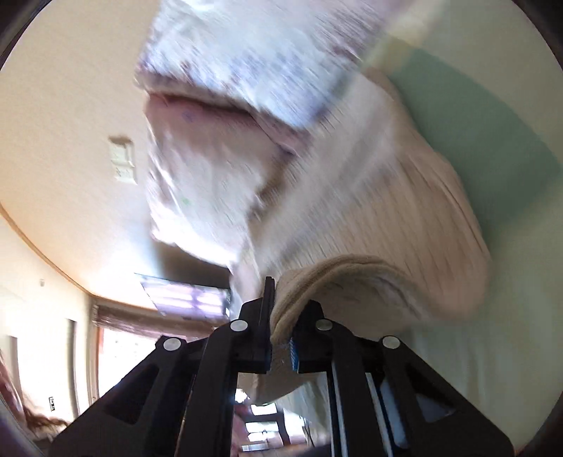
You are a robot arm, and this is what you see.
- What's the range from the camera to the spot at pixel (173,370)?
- 5 centimetres
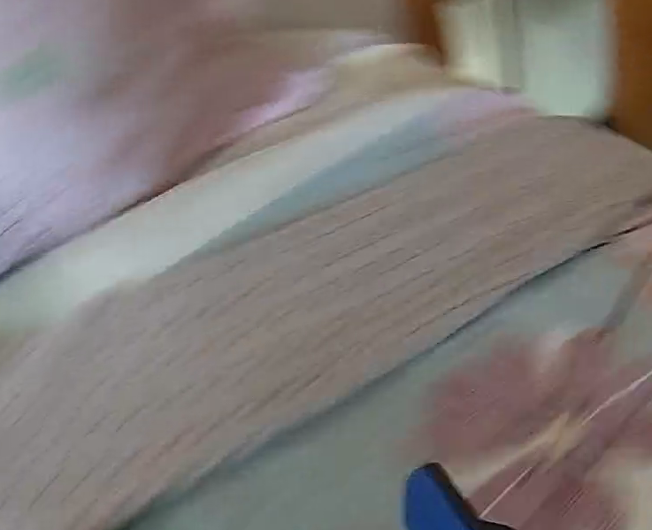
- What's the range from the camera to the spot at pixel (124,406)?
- 22 centimetres
